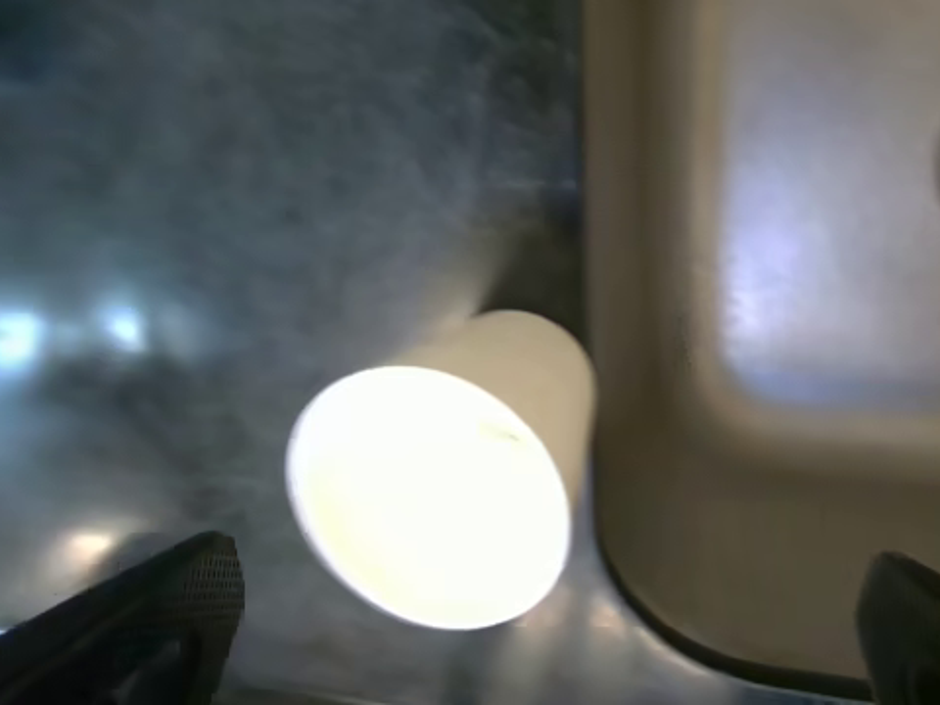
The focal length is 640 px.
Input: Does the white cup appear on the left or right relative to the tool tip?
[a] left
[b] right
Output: a
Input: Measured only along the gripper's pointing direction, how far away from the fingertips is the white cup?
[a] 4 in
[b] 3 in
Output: b
